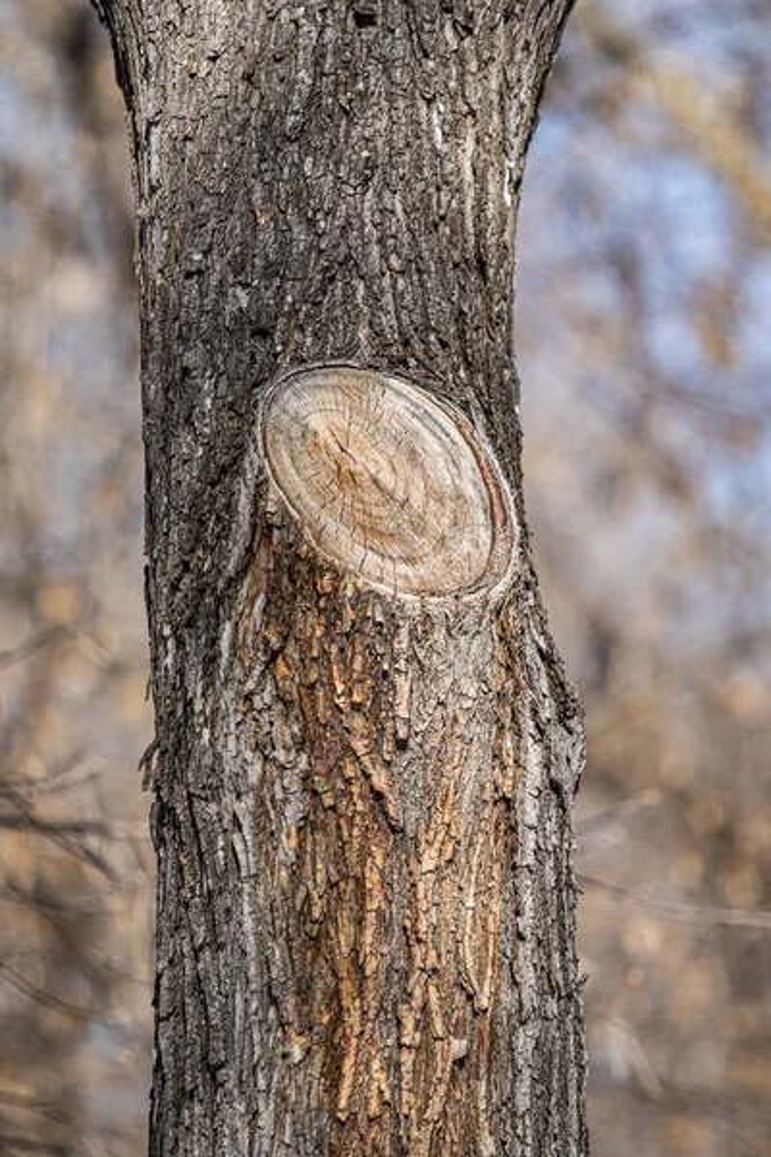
Question: length the tree rings on stump please
Give it in metres.
Answer: 0.19

Question: For this image, determine the depth of the tree rings on stump. Give it in metres.
Answer: 1.34

Question: width of the tree rings on stump in metres?
Answer: 0.12

